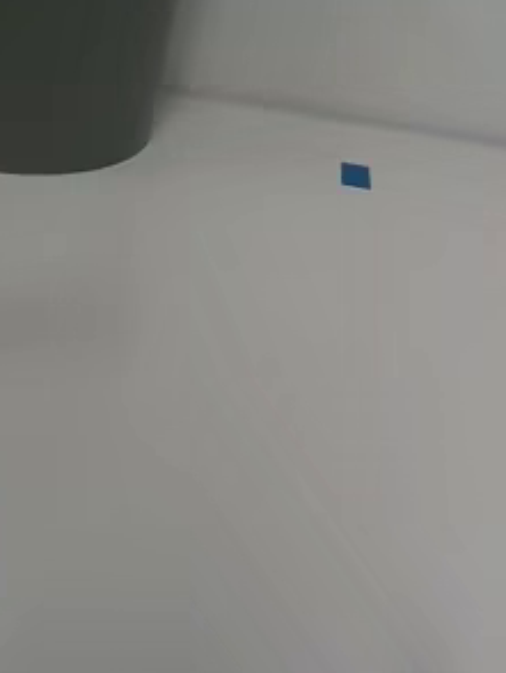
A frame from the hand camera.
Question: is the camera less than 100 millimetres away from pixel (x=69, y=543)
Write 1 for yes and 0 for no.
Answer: 0

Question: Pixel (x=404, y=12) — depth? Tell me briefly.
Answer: From the lens, pixel (x=404, y=12) is about 619 millimetres away.

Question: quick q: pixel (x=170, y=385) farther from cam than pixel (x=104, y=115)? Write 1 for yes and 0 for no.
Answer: 0

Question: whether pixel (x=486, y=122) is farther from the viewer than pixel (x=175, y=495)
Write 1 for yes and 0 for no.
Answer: 1

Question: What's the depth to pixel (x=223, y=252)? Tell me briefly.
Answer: Measured from the camera, pixel (x=223, y=252) is 460 millimetres away.

